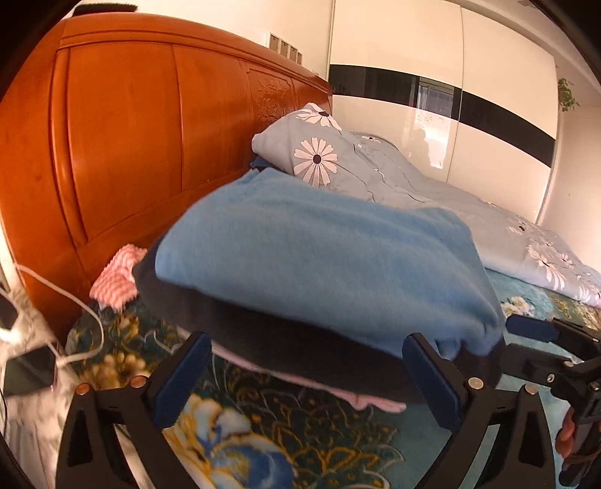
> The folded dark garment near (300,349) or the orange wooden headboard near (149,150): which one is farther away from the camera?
The orange wooden headboard.
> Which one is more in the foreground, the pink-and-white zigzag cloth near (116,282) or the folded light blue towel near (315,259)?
The folded light blue towel.
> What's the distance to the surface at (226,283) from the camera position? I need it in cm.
Approximately 15.3 centimetres.
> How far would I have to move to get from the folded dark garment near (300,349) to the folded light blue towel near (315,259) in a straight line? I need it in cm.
Approximately 7.2 centimetres.
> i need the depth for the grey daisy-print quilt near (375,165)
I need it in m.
Approximately 0.813 metres.
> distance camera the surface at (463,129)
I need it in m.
Approximately 1.306 metres.
